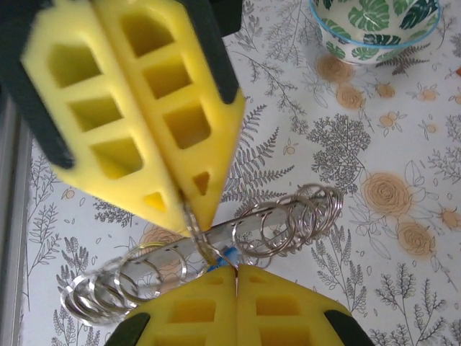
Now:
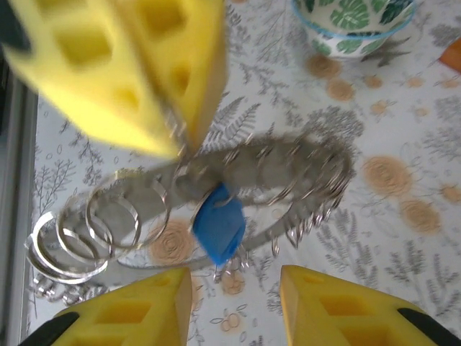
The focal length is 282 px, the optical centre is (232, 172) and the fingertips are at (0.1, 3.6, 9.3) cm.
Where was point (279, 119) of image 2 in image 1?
[284, 124]
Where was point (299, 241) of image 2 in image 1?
[289, 253]
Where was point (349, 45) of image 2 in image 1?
[365, 52]
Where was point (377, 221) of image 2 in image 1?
[372, 241]
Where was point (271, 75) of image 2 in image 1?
[280, 74]
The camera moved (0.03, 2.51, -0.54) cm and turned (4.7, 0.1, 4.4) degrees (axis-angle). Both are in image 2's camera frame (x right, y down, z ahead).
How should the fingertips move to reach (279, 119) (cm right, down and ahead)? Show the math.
Same point in image 1: (284, 124)
Lens distortion: small
Without the rotation = (284, 124) rotated by (-4.7, -0.1, -4.4) degrees = (280, 144)
Parallax in y = 144 - 119 = 25 px
Pixels from centre = 144 - 172 = -28 px
Depth = (focal length × move down - pixels from centre × move ahead) / parallax = (282 × 2.51 - (-28) × (-0.54)) / 25 = (707.82 - 15.12) / 25 = 692.7 / 25 = 27.7 cm
Right of the camera = (x - centre x) × depth / focal length = (279 - 232) × 27.7 / 282 = 4.6 cm
Down from the camera = (y - centre y) × depth / focal length = (119 - 172) × 27.7 / 282 = -5.2 cm
Offset = (right, down, depth) - fingertips = (4.6, -5.2, 27.7) - (0.1, 3.6, 9.3) = (4.5, -8.8, 18.4) cm
Between the fingers? no
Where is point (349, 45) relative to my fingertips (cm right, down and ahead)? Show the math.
Same point in image 1: (365, 52)
Lens distortion: small
Without the rotation = (365, 52) rotated by (-4.7, -0.1, -4.4) degrees = (352, 69)
Parallax in y = 69 - 45 = 24 px
Pixels from centre = 69 - 172 = -103 px
Depth = (focal length × move down - pixels from centre × move ahead) / parallax = (282 × 2.51 - (-103) × (-0.54)) / 24 = (707.82 - 55.62) / 24 = 652.2 / 24 = 27.2 cm
Right of the camera ≈ 11.4 cm
Down from the camera ≈ -12.4 cm
Offset = (right, down, depth) - fingertips = (11.4, -12.4, 27.2) - (0.1, 3.6, 9.3) = (11.3, -16.0, 17.9) cm
Between the fingers? no
